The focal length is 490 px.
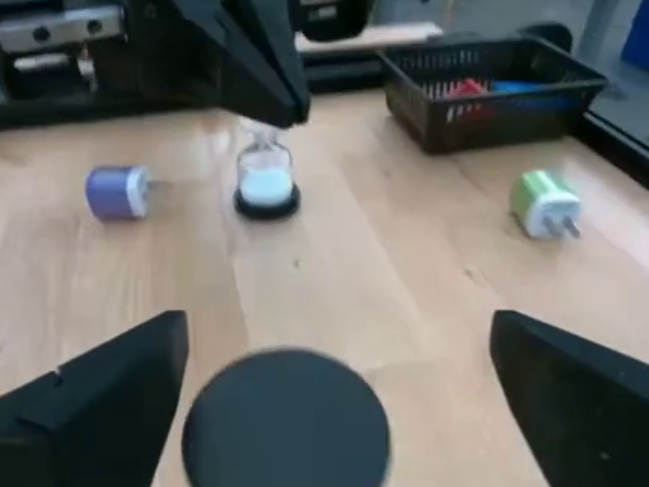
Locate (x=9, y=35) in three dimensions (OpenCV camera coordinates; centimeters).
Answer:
(-11.6, -7.7, 17.2)

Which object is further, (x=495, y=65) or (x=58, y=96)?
(x=495, y=65)

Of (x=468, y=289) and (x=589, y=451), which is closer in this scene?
(x=589, y=451)

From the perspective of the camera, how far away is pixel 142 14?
0.180m

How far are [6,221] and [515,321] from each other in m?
0.331

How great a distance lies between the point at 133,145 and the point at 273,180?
5.92 inches

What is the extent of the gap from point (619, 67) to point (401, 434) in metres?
3.267

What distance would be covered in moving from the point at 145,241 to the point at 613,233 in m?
0.299

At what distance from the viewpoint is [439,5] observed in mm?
3370

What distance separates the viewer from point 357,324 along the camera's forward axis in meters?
0.259

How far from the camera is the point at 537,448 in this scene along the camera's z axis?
9.3 centimetres

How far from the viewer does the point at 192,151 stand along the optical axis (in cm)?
39.0

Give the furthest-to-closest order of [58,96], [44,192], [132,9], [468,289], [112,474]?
1. [44,192]
2. [468,289]
3. [58,96]
4. [132,9]
5. [112,474]

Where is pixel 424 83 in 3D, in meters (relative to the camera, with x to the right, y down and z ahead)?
(0.093, -0.150, 0.466)

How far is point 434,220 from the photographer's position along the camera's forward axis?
0.331 m

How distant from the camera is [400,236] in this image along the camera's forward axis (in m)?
0.317

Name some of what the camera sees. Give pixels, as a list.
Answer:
- hourglass (288, 428)

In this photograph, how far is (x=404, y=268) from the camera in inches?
11.55
